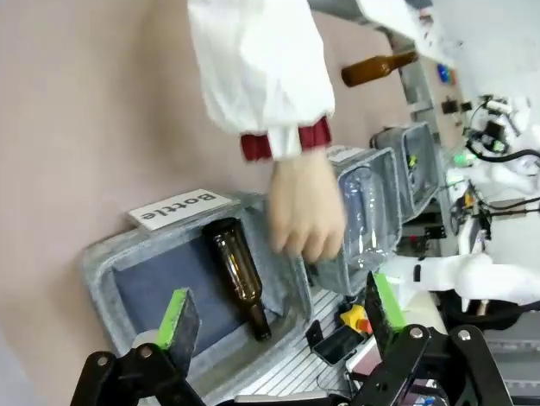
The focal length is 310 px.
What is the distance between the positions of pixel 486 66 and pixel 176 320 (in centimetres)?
368.5

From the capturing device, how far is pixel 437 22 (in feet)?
7.464

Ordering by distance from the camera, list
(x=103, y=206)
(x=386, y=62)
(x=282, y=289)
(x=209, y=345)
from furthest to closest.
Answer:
(x=386, y=62)
(x=282, y=289)
(x=209, y=345)
(x=103, y=206)

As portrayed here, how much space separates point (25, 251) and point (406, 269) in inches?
39.73

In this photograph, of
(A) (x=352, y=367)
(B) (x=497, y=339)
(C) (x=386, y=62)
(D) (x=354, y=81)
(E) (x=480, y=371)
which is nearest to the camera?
(E) (x=480, y=371)

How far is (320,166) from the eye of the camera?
318mm

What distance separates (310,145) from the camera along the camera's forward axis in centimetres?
29.9

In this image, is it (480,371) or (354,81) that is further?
(354,81)

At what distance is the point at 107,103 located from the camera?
1.123ft

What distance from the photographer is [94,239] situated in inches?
12.84

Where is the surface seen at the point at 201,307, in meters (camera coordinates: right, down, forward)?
(-0.096, 0.145, 0.415)

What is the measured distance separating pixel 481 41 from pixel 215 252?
3.571 meters

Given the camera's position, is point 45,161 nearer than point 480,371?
No

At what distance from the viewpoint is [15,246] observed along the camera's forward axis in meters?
0.259

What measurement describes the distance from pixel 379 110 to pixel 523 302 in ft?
2.331

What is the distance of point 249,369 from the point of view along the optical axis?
38.6cm

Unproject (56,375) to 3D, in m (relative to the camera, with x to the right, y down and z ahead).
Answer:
(-0.252, 0.202, 0.267)

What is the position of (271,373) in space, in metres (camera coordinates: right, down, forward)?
(0.003, 0.404, 0.670)

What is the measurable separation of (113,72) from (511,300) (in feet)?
3.505

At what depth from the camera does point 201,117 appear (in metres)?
0.439

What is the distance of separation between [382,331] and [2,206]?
14.34 inches

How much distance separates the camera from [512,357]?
7.689 feet

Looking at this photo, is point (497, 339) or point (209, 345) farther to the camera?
point (497, 339)
